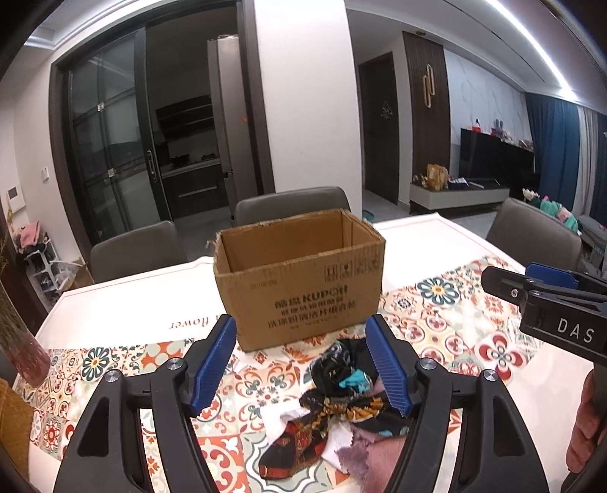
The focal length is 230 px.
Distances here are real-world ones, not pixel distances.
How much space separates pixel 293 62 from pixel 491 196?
2993mm

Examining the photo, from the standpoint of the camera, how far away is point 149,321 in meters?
0.413

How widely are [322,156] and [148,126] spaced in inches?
44.62

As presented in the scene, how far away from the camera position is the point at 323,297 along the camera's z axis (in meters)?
0.317

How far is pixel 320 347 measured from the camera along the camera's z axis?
1.125 feet

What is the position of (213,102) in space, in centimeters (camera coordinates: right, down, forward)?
(-59.1, -104.3, 123.5)

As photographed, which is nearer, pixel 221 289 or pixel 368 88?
pixel 221 289

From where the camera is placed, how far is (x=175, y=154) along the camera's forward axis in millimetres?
2974

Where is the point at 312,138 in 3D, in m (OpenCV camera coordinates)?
(0.067, -0.724, 1.284)

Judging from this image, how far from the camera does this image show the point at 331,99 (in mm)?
1176

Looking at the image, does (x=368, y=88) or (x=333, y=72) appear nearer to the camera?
(x=333, y=72)

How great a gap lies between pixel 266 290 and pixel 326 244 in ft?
0.632

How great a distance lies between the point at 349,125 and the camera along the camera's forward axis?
1.285 metres

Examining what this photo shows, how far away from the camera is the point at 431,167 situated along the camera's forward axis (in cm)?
216.4

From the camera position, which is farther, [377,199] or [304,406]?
[377,199]

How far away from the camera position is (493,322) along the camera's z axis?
0.312m

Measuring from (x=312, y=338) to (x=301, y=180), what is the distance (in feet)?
3.979

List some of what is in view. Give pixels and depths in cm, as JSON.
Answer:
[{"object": "cardboard box", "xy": [304, 280], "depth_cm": 29.5}, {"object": "patterned tablecloth", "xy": [448, 304], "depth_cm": 37.8}]
